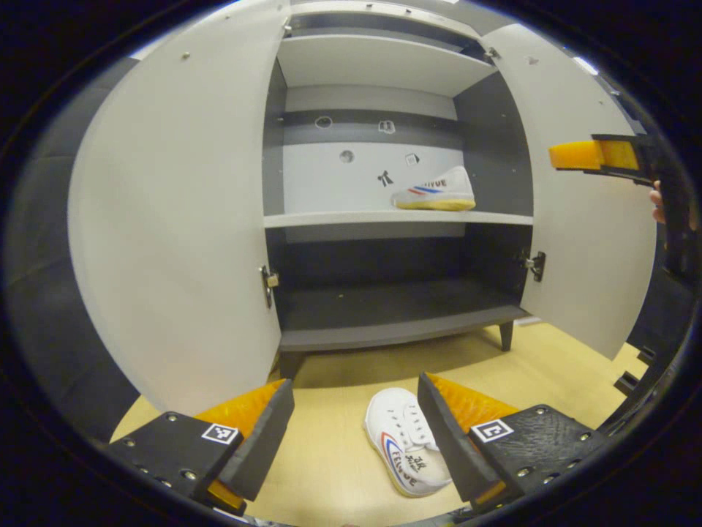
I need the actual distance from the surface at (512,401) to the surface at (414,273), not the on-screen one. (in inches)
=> 16.5
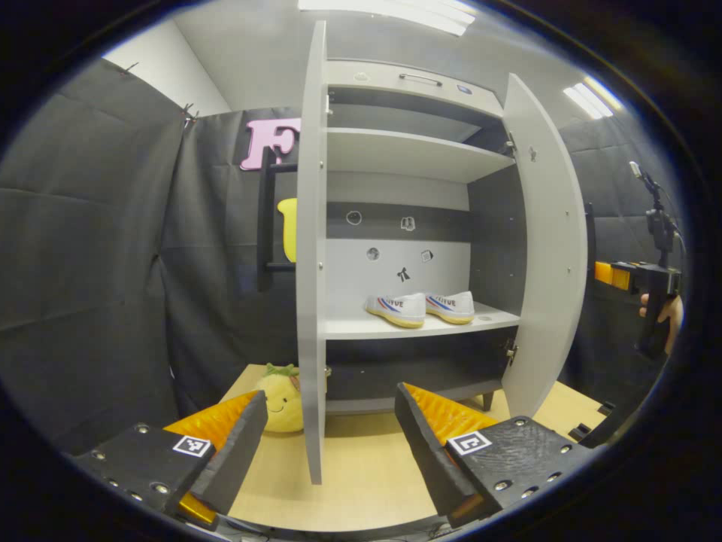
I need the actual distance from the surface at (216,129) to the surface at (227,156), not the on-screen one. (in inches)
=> 10.4
